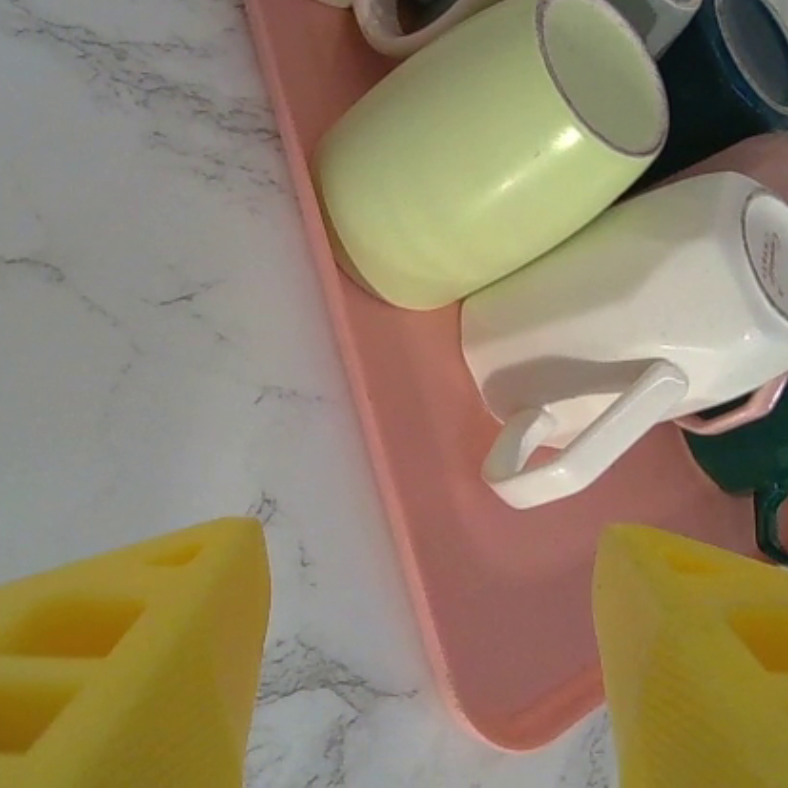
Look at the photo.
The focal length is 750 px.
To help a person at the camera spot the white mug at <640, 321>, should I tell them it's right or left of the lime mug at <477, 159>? right
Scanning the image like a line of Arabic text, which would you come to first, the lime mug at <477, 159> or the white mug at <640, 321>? the white mug
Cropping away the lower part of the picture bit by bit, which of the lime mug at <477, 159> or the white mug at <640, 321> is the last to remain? the lime mug
